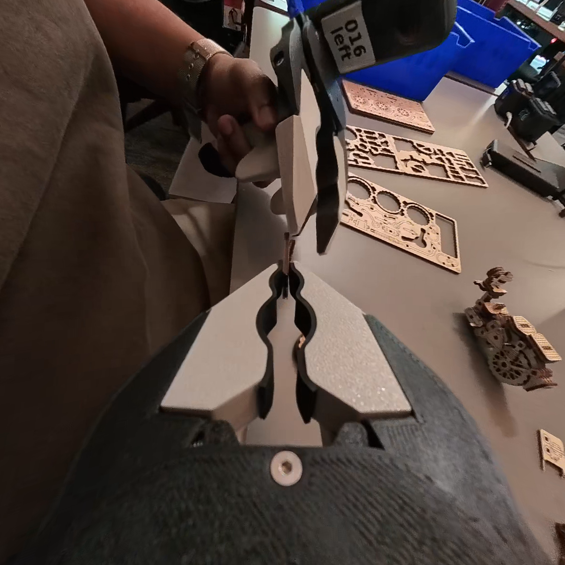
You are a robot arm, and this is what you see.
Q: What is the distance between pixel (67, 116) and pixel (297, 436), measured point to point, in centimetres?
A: 21.9 cm.
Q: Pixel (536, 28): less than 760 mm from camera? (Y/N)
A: N.
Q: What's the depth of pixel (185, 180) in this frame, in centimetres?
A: 91.9 cm.
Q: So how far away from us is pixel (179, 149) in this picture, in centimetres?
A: 127.4 cm.
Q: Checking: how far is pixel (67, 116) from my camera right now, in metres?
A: 0.132 m.
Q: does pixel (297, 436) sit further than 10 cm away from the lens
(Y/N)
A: Y.
